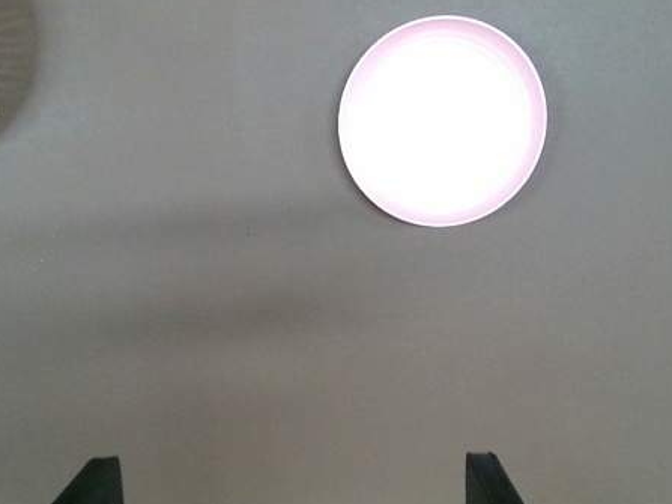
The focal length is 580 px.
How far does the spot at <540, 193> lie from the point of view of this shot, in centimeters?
Around 58 cm.
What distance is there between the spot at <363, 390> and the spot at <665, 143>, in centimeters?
Around 40 cm.
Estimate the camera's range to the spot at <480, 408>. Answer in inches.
Around 25 in.
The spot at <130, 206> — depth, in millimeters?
Around 610 mm.
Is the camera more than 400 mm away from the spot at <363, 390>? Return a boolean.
True
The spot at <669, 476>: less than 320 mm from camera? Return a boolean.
False
